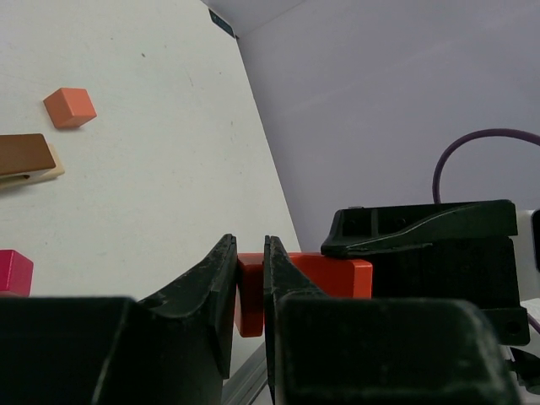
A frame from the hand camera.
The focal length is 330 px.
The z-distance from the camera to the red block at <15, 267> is nine inches.
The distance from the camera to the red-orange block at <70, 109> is twelve inches.
